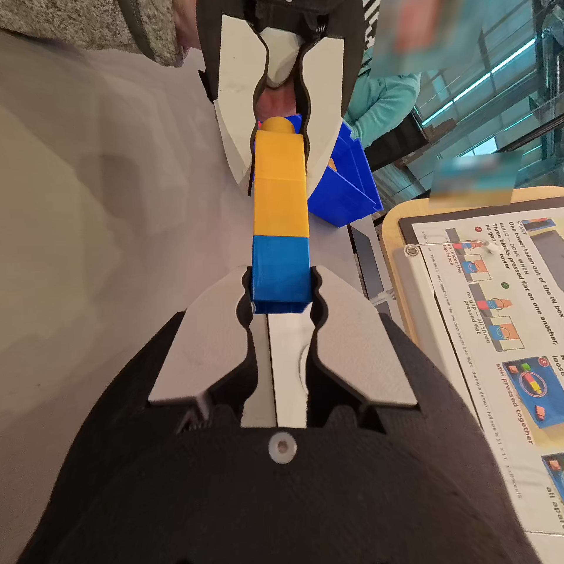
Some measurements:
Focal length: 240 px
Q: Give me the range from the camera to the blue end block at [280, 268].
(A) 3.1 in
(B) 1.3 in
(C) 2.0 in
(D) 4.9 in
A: D
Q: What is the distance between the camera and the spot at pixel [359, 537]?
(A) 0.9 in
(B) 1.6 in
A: B
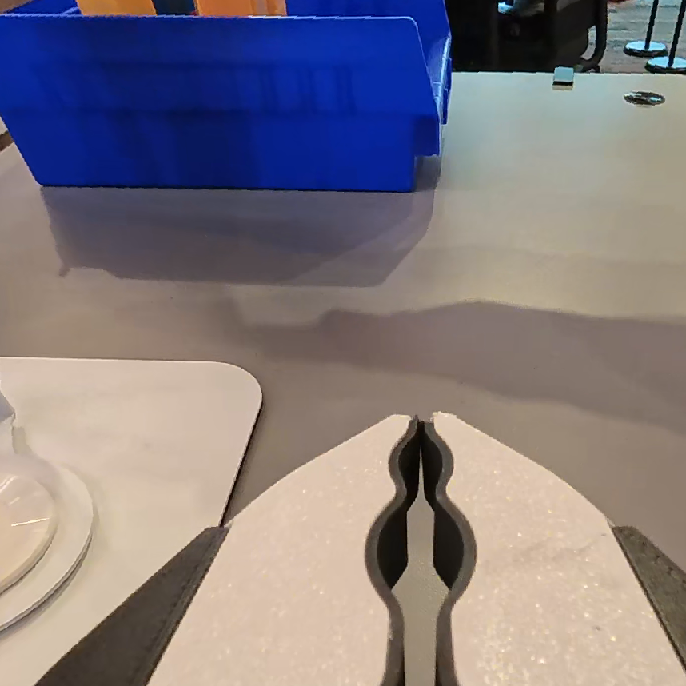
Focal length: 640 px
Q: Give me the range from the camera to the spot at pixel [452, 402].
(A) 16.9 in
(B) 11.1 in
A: B
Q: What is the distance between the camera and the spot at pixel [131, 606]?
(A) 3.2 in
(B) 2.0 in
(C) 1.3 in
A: A
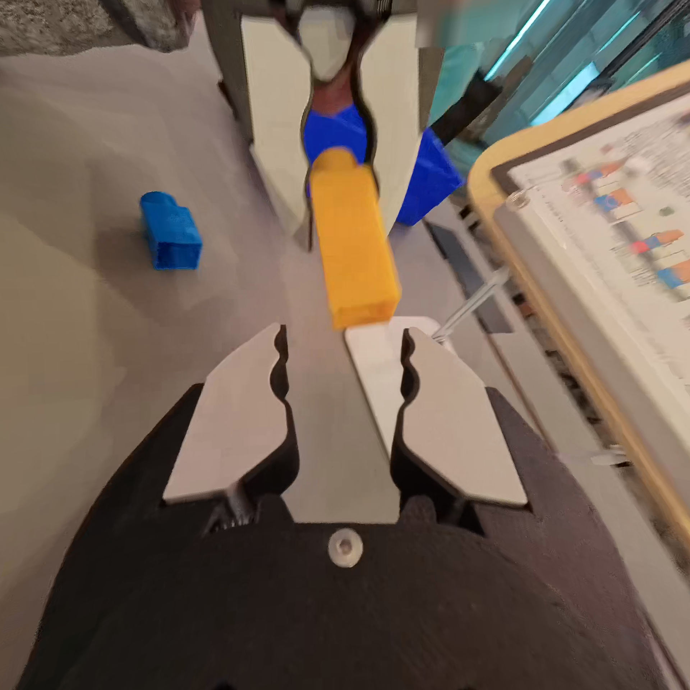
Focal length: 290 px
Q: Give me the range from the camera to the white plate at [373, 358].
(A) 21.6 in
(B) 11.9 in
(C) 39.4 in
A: B
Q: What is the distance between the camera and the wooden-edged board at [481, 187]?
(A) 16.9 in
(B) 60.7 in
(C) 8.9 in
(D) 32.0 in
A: C
